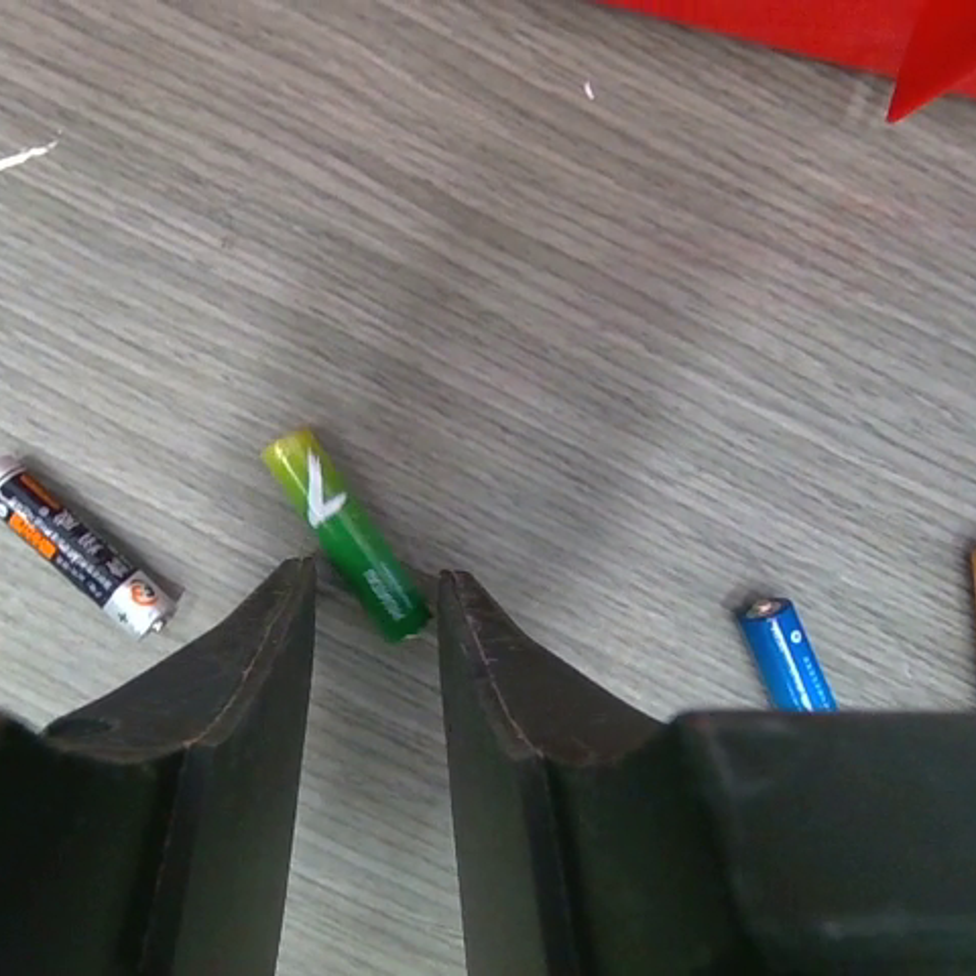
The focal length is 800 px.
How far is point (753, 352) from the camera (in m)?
0.146
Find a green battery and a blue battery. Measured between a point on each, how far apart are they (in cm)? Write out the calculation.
Green battery: pixel (295, 458), depth ≈ 14.5 cm
Blue battery: pixel (771, 621), depth ≈ 14.1 cm
Difference in the image plane ≈ 9.0 cm
Depth difference = 14.5 - 14.1 = 0.4 cm
Total distance = sqrt(difference in the image plane^2 + depth difference^2) = sqrt(9.0^2 + 0.4^2) = 9.0 cm
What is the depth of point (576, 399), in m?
0.148
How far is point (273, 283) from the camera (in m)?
0.148
